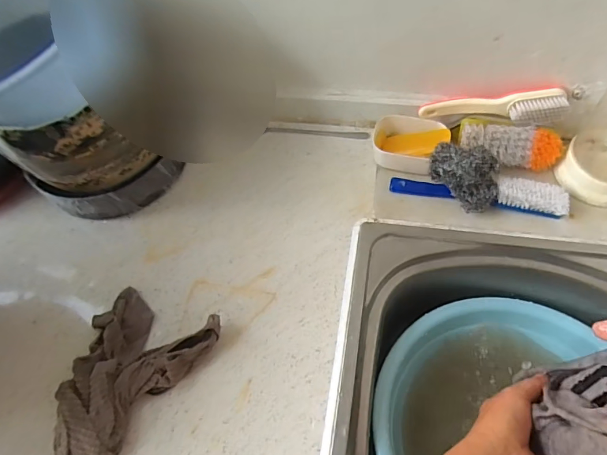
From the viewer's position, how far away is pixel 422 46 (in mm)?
577

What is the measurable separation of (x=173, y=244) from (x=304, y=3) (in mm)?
357

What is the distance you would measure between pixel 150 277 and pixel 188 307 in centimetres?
7.0

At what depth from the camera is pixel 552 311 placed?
1.842 feet

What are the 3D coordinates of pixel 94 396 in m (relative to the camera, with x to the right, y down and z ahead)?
(-0.218, 0.177, 0.464)

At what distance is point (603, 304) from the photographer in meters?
0.525

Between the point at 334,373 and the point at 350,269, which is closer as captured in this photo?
the point at 334,373

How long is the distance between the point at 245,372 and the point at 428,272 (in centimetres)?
26.0

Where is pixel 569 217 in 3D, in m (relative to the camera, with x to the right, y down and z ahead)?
(0.358, -0.014, 0.546)

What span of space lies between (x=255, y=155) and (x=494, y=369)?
46.9 centimetres

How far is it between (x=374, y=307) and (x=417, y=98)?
1.040ft

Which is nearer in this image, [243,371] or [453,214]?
[243,371]

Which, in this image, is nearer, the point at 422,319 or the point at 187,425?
the point at 187,425

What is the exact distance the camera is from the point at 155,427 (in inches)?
18.64

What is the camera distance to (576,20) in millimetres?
479

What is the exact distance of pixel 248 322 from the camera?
0.527 metres

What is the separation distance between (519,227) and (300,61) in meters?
0.381

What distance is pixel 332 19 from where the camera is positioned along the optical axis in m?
0.561

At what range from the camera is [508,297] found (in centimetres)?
57.9

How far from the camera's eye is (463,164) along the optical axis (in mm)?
529

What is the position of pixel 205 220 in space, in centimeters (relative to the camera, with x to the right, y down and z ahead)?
(-13.4, -1.0, 60.4)
